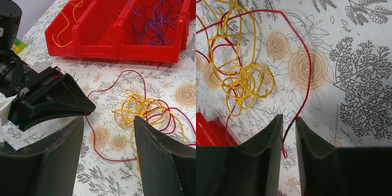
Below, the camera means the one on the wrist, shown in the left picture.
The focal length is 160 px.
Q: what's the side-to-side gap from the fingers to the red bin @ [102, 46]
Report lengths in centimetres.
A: left by 1.7 centimetres
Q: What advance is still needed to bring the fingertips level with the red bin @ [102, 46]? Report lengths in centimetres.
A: 23.5 centimetres
